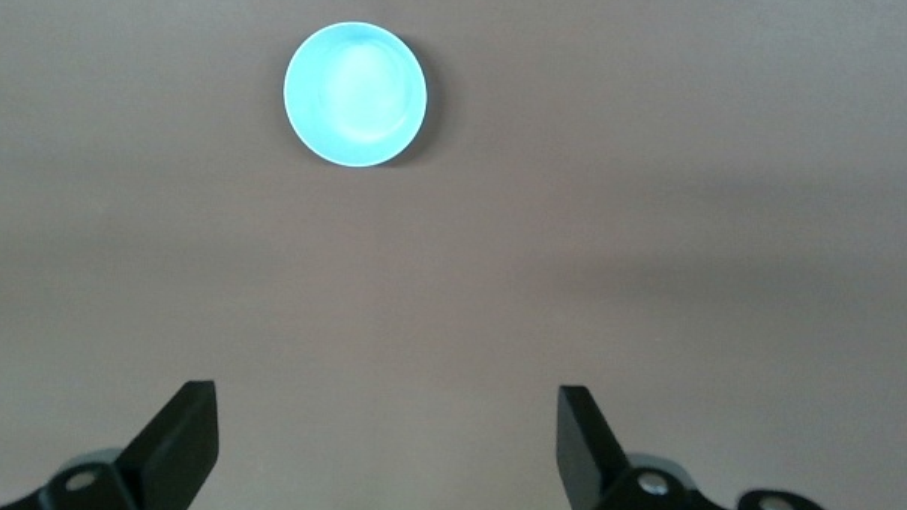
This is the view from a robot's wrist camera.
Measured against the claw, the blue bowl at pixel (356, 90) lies left.
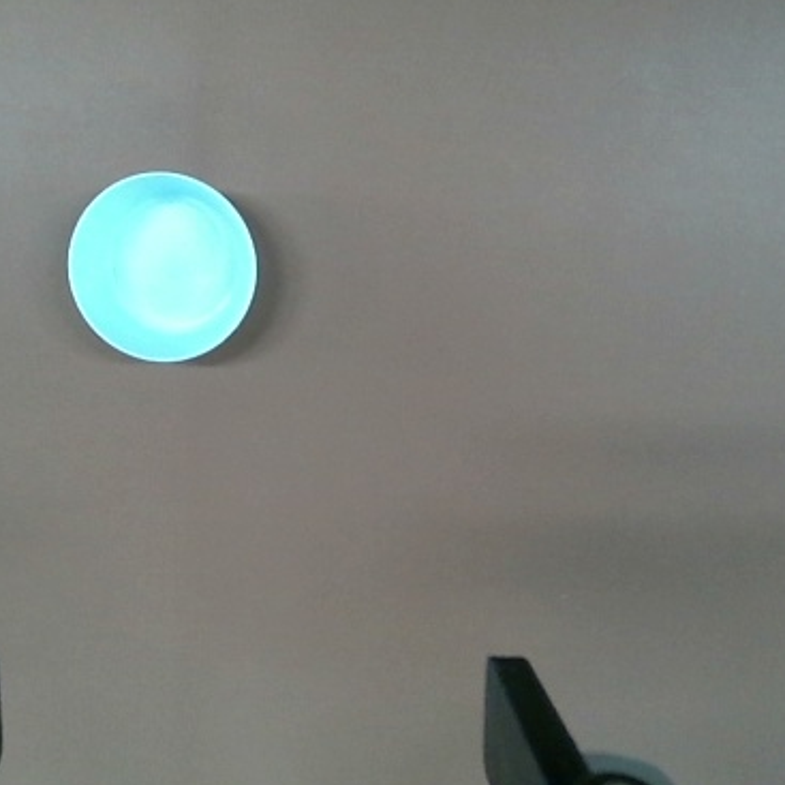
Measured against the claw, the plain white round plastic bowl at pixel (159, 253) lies left.
